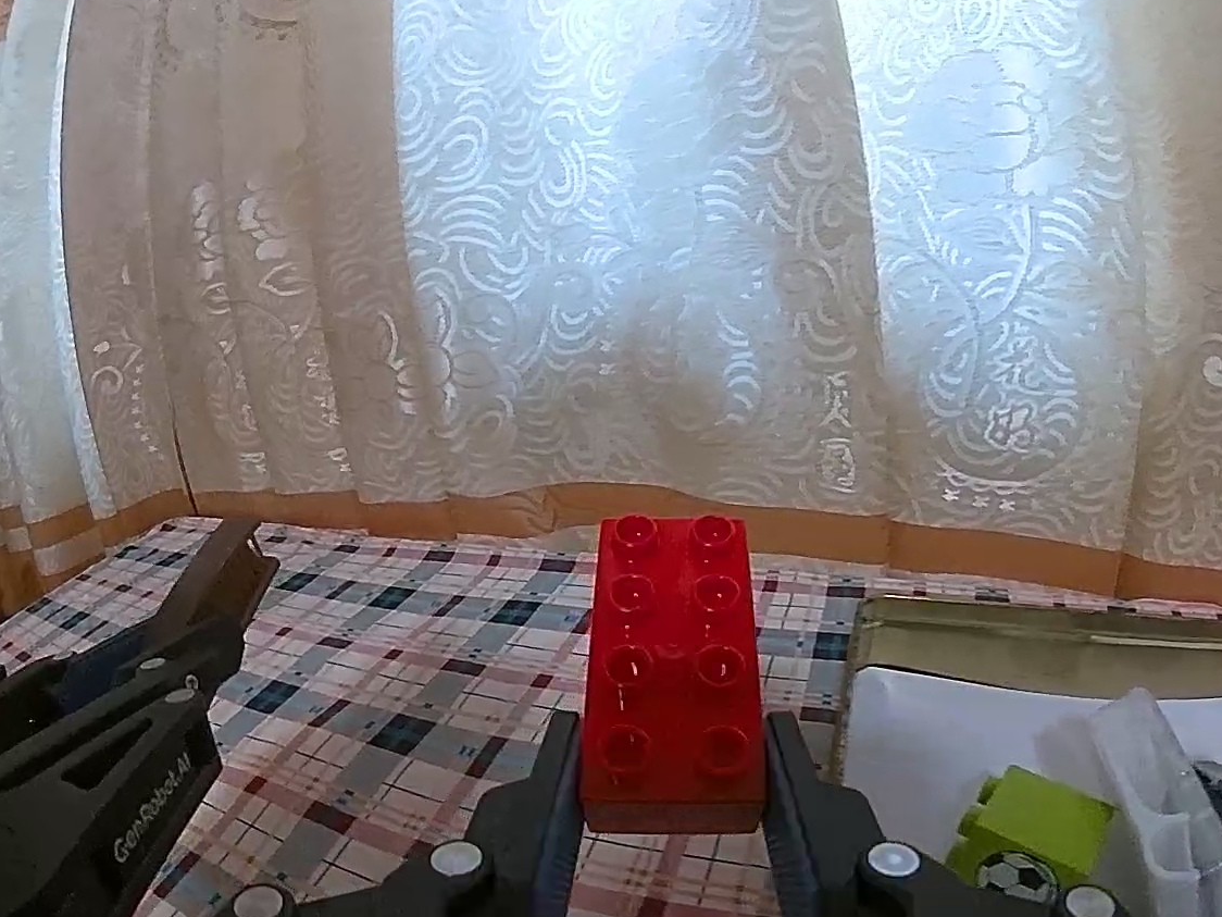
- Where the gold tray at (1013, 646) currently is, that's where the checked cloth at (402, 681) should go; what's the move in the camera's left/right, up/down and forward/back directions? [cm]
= 26.9 right, 2.2 up, 4.8 back
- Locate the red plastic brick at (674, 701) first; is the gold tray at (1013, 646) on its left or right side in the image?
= right
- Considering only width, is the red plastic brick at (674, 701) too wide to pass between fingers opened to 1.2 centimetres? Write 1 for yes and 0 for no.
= 1
